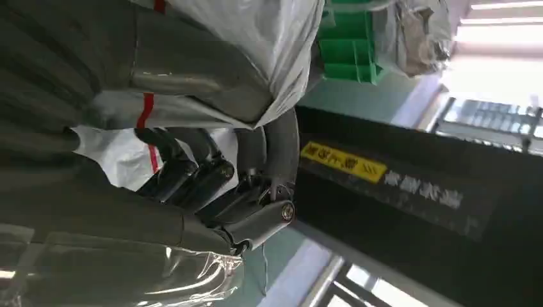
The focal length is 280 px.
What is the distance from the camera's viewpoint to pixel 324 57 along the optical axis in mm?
513

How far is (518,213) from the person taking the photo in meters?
0.209

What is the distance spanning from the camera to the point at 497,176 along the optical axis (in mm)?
233

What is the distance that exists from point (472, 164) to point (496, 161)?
0.059ft

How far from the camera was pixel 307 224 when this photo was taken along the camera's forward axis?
26.2 centimetres

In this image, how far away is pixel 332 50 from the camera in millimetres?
495

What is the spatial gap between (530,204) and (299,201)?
18.4cm

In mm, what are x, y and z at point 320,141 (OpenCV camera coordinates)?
(57, -16, 327)

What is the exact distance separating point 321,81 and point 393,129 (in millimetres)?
268

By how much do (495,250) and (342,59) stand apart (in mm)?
388

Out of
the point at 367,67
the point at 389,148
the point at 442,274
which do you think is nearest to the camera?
the point at 442,274

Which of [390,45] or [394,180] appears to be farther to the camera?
[390,45]

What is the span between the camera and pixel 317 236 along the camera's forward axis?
255mm

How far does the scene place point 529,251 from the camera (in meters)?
0.191

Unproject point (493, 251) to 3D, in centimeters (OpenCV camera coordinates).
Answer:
(16.0, 7.0, 19.8)

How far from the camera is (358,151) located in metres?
0.299

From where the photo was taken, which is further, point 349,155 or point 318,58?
point 318,58
